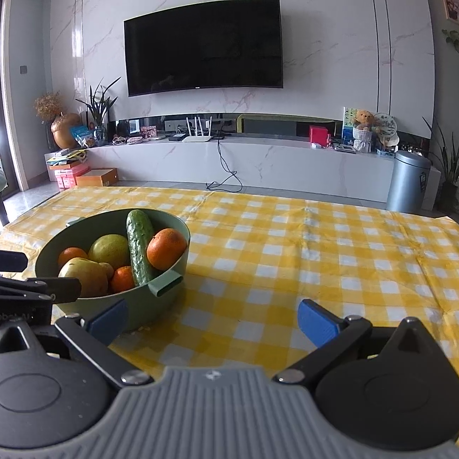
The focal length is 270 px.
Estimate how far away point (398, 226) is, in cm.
46.1
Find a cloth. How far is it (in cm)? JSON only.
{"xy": [262, 254], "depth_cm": 40.9}
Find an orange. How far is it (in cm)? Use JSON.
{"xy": [167, 244], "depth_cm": 27.5}
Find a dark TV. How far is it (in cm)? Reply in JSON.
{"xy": [224, 43], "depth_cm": 146.3}
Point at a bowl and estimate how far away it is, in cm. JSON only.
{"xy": [146, 302], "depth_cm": 24.4}
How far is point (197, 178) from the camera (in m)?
1.88
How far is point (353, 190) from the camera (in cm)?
158.2
